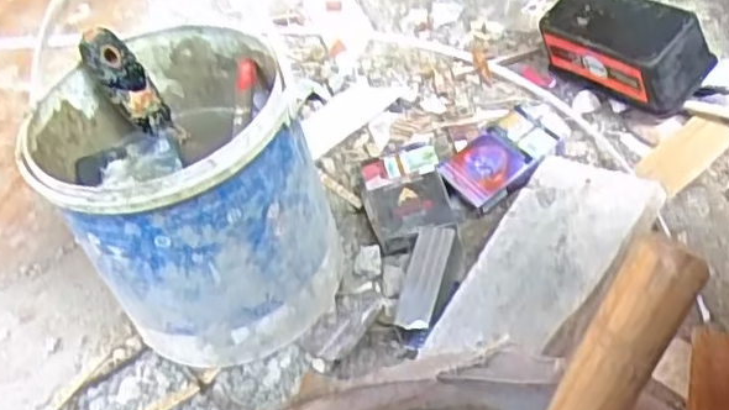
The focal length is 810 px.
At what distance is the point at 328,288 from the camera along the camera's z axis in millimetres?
620

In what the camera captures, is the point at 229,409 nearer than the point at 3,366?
Yes

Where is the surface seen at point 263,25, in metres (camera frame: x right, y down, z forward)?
(-0.108, -0.194, 0.875)

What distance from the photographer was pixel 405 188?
67.2 cm

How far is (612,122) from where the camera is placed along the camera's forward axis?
689 millimetres

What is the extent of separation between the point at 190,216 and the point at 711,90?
0.463 metres

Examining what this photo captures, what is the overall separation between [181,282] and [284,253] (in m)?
0.071

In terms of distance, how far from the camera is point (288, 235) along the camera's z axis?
555 mm

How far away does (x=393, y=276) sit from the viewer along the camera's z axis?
631mm

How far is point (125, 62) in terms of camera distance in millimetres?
575

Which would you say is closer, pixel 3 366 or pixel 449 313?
pixel 449 313

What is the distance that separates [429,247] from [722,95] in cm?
29.3

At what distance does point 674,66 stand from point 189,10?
1.714ft

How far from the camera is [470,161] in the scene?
2.209 ft

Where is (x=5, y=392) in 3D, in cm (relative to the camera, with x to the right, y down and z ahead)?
(-28.2, 14.7, 65.3)

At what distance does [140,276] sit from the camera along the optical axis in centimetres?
53.7

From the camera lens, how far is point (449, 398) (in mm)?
392

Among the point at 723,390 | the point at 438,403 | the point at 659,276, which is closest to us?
the point at 659,276

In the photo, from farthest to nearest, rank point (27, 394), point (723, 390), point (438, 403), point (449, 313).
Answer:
point (27, 394) → point (449, 313) → point (723, 390) → point (438, 403)

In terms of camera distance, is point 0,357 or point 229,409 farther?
point 0,357

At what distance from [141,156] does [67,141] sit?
5.2cm

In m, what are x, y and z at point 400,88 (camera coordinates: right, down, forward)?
(0.035, -0.111, 0.766)

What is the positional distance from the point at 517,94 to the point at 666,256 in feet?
1.390
